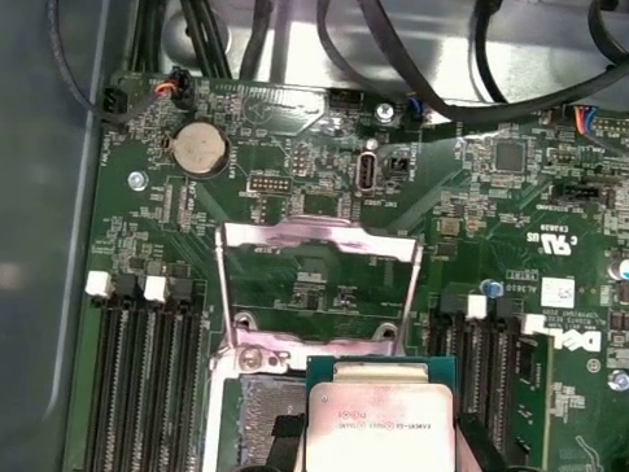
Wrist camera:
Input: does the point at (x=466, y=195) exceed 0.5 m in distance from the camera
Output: No
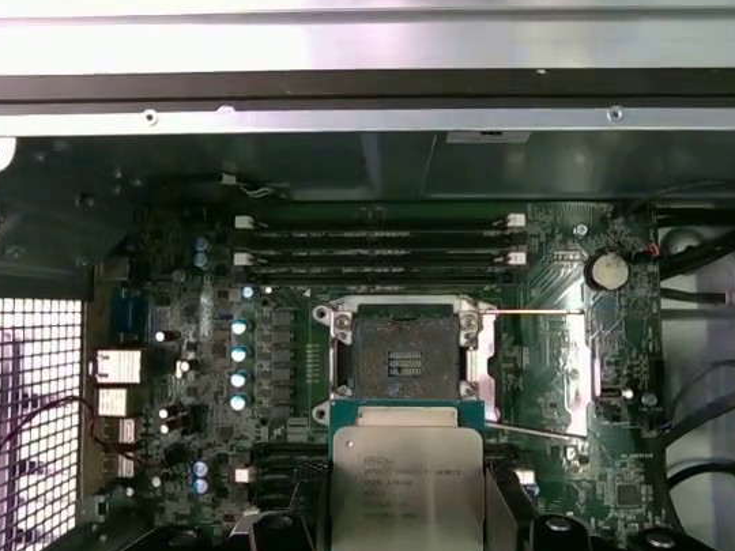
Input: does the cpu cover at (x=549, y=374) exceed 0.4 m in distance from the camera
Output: No
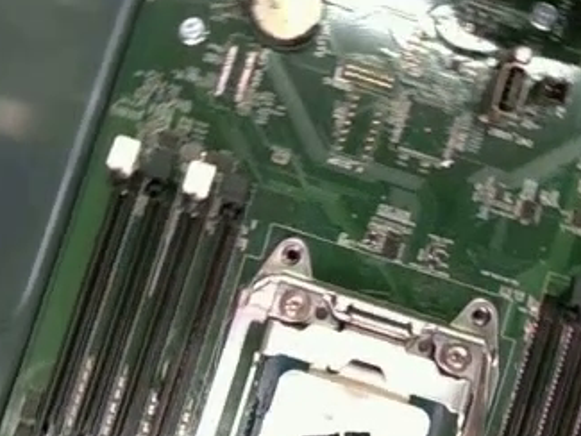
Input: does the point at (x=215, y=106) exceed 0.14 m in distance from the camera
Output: Yes
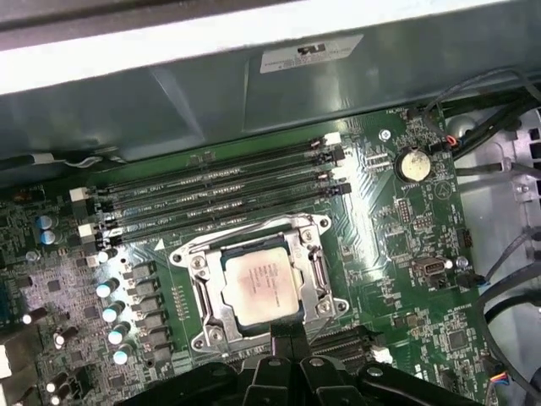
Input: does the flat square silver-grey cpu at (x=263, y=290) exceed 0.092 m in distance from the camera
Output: Yes
